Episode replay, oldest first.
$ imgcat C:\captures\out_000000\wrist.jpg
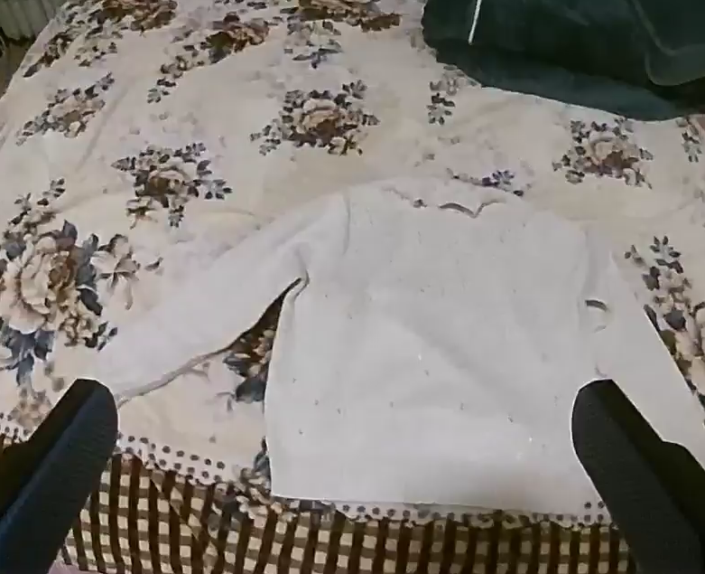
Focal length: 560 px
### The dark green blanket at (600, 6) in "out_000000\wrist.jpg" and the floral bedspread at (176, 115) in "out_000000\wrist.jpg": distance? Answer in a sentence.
The segment joining the dark green blanket at (600, 6) in "out_000000\wrist.jpg" and the floral bedspread at (176, 115) in "out_000000\wrist.jpg" has a length of 695 mm.

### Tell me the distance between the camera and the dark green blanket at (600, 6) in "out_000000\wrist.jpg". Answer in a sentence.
The dark green blanket at (600, 6) in "out_000000\wrist.jpg" appears at a camera distance of 742 mm.

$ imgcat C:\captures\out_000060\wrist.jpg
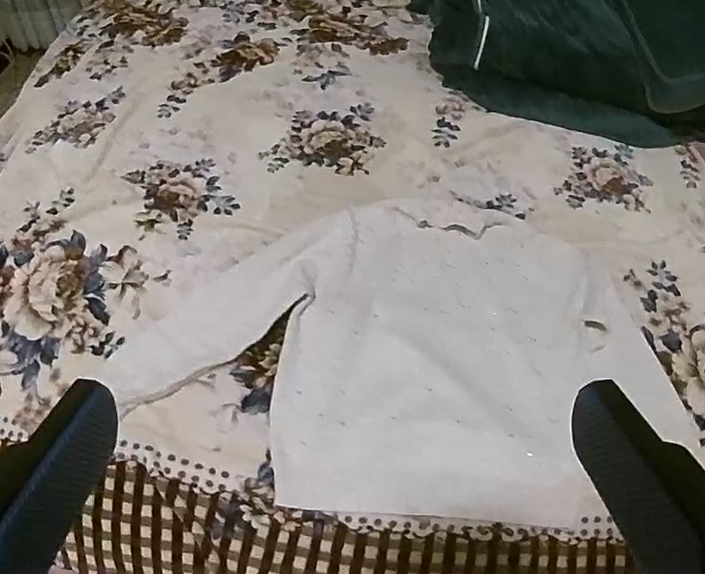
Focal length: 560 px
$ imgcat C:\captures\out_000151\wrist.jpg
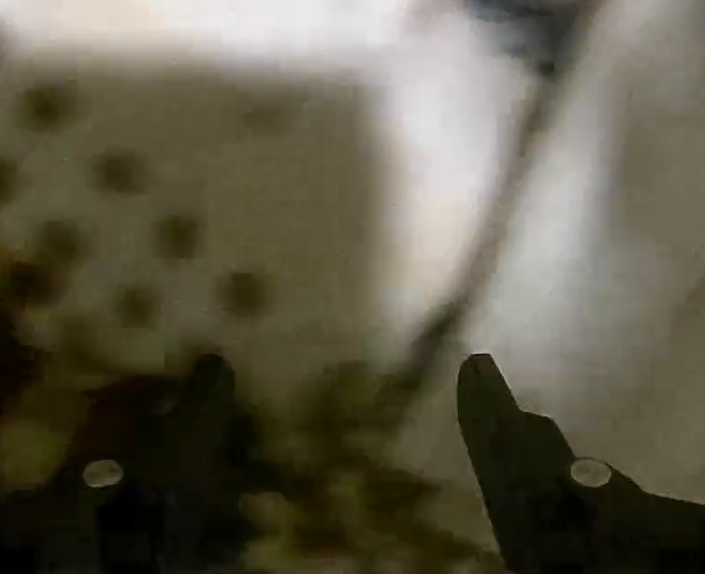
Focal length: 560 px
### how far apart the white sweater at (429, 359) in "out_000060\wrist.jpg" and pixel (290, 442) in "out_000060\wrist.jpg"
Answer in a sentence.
The segment joining the white sweater at (429, 359) in "out_000060\wrist.jpg" and pixel (290, 442) in "out_000060\wrist.jpg" has a length of 175 mm.

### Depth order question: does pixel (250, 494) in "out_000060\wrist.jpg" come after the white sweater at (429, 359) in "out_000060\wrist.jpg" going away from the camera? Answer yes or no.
No

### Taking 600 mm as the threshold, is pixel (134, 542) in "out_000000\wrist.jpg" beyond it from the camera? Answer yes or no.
No

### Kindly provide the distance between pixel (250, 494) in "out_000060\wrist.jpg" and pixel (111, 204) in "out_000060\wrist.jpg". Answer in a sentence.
Pixel (111, 204) in "out_000060\wrist.jpg" lies at a distance from pixel (250, 494) in "out_000060\wrist.jpg" of about 447 mm.

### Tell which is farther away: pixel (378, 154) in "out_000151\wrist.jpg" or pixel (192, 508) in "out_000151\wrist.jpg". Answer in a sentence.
Out of pixel (378, 154) in "out_000151\wrist.jpg" and pixel (192, 508) in "out_000151\wrist.jpg", the one further from the camera is pixel (378, 154) in "out_000151\wrist.jpg".

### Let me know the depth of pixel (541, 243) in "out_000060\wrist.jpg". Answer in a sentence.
The z-distance from the camera to pixel (541, 243) in "out_000060\wrist.jpg" is 706 mm.

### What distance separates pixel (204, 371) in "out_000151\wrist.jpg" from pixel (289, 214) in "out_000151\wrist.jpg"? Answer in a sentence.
The real-world distance between pixel (204, 371) in "out_000151\wrist.jpg" and pixel (289, 214) in "out_000151\wrist.jpg" is approximately 40 mm.

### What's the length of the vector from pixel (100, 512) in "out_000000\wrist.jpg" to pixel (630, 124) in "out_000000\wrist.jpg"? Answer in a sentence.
Pixel (630, 124) in "out_000000\wrist.jpg" lies at a distance from pixel (100, 512) in "out_000000\wrist.jpg" of about 904 mm.

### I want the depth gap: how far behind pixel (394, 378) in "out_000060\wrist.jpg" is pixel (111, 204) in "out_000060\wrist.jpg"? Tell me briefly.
Depth-wise, pixel (111, 204) in "out_000060\wrist.jpg" exceeds pixel (394, 378) in "out_000060\wrist.jpg" by 135 mm.

